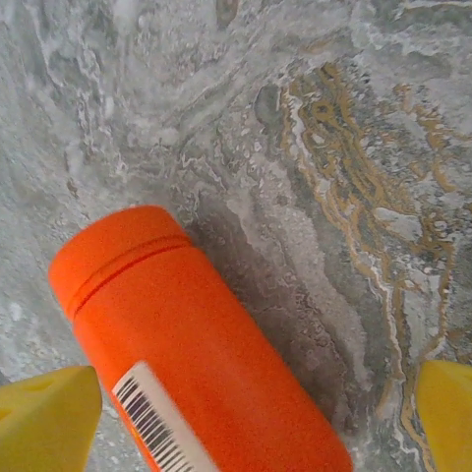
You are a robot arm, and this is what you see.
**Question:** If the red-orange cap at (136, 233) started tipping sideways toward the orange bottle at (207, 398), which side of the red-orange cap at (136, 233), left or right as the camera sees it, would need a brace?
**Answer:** right

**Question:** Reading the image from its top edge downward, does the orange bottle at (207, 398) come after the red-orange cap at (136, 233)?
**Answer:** yes

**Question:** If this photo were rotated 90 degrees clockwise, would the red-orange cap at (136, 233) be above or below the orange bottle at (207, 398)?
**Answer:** above

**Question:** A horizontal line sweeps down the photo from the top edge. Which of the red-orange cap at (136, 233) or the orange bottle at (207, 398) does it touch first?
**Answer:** the red-orange cap

